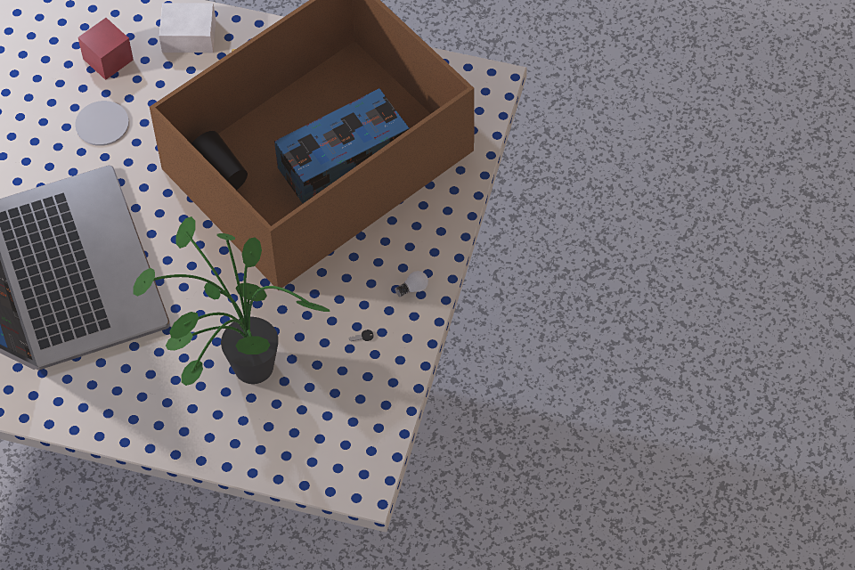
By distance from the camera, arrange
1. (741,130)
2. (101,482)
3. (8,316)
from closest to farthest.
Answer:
1. (8,316)
2. (101,482)
3. (741,130)

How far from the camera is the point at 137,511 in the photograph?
4.08 meters

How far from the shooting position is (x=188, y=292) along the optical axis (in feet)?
11.69

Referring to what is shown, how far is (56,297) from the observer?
354.6 centimetres

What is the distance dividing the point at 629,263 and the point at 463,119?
0.84 metres

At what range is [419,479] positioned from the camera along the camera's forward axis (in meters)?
4.11

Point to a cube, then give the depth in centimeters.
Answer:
[105,48], 373.4 centimeters

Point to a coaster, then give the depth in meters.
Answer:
[101, 123], 3.725 meters

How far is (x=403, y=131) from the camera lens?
3.62m

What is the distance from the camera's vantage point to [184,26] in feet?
12.38

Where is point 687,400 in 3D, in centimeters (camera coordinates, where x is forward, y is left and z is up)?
(418.1, -47.1, -20.9)

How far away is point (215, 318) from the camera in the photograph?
3.54 metres

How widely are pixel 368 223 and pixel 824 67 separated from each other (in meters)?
1.34

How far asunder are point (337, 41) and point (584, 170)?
2.721ft

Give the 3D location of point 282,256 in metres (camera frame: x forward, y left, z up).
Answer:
(3.494, 0.219, 0.044)

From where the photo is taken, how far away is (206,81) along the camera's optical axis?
3.58 metres

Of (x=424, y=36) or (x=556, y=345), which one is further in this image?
(x=424, y=36)

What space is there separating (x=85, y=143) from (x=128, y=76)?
147mm

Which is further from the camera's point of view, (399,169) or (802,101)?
(802,101)
